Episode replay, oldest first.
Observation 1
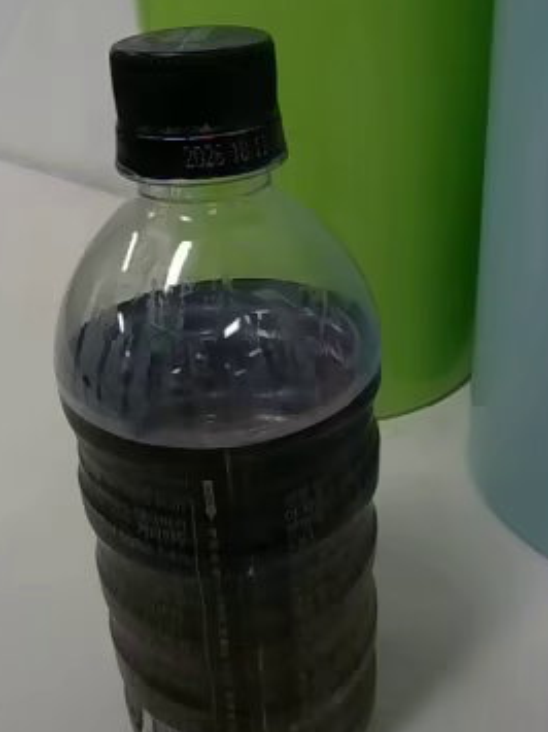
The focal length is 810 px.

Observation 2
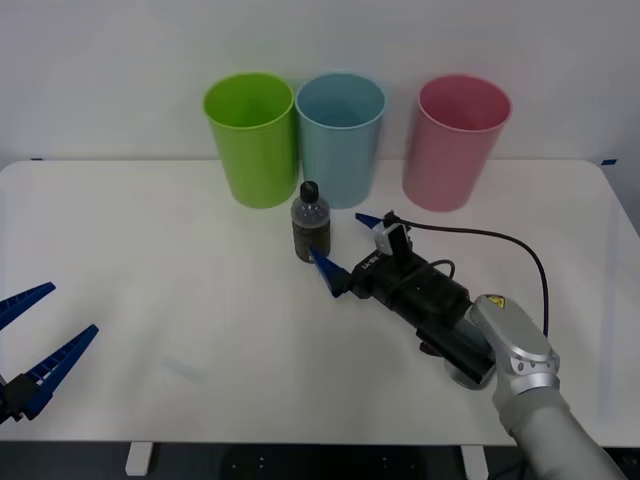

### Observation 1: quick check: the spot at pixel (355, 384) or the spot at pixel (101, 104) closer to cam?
spot at pixel (355, 384)

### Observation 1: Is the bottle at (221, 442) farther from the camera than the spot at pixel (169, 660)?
No.

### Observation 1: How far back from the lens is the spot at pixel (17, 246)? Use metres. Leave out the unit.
0.543

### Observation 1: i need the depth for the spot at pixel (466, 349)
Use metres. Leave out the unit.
0.362

